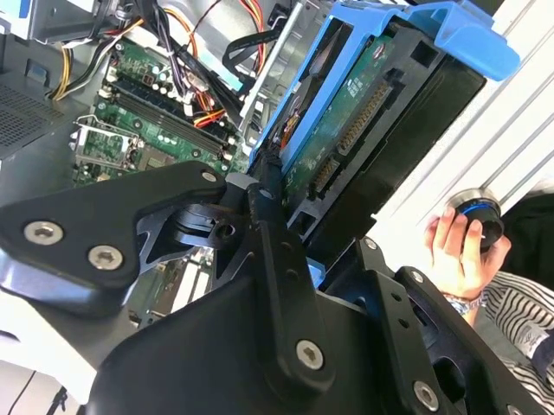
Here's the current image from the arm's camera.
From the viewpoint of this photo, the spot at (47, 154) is 13.8 inches away.
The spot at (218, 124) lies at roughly 15.4 inches from the camera.
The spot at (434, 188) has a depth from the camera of 18.1 inches.
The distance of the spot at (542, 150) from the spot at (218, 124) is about 15.8 inches.
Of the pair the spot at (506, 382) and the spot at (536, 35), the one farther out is the spot at (536, 35).
